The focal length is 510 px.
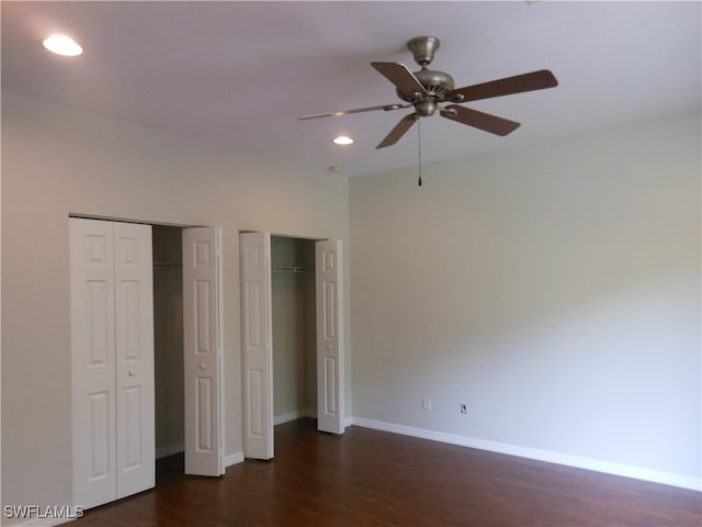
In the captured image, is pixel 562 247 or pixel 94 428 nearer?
pixel 94 428

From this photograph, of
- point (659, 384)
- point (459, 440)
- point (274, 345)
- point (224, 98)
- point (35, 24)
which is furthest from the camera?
point (274, 345)

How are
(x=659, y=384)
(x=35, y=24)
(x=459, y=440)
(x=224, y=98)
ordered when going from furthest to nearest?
(x=459, y=440), (x=659, y=384), (x=224, y=98), (x=35, y=24)

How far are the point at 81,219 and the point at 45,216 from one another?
0.88 feet

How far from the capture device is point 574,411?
4441 millimetres

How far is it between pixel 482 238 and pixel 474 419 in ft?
5.83

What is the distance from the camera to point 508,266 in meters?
4.86

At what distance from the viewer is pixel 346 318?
5953 millimetres

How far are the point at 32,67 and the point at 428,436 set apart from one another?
458cm

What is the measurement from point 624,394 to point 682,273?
3.51 feet

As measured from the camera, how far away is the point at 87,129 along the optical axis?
368 cm

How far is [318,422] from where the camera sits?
18.6 feet

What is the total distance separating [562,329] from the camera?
14.9 feet

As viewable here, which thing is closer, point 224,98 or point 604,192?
point 224,98

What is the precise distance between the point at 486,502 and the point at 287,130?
10.5 feet

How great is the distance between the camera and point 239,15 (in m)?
2.38

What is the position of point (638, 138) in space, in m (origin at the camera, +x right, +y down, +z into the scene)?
(2.35, -1.01, 4.18)

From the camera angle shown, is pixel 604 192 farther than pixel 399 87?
Yes

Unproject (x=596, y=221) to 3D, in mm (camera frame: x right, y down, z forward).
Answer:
(2092, -360, 4379)

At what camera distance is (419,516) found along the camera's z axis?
352 cm

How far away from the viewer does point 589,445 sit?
4.36 m

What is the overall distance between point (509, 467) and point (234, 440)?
2.44 m

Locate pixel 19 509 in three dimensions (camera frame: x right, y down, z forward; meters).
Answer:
(-2.07, 1.54, 3.20)
